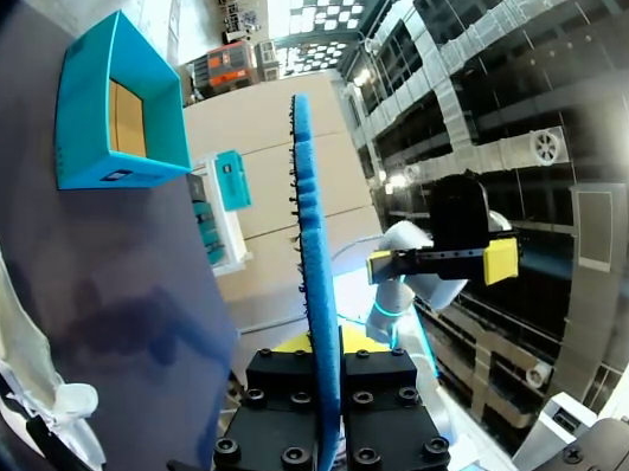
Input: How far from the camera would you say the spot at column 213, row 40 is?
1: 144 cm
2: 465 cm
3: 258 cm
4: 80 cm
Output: 2
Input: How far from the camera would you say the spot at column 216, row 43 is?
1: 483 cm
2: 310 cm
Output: 1
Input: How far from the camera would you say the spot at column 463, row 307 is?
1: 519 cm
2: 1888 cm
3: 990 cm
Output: 1
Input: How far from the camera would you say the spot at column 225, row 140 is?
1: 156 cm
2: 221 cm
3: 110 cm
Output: 2
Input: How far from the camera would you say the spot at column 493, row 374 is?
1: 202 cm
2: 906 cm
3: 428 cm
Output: 3
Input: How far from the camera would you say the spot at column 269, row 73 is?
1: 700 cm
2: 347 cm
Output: 2
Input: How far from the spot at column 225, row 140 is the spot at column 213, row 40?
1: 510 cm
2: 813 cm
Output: 1
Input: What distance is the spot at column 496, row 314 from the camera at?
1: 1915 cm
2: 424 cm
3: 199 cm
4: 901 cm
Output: 2
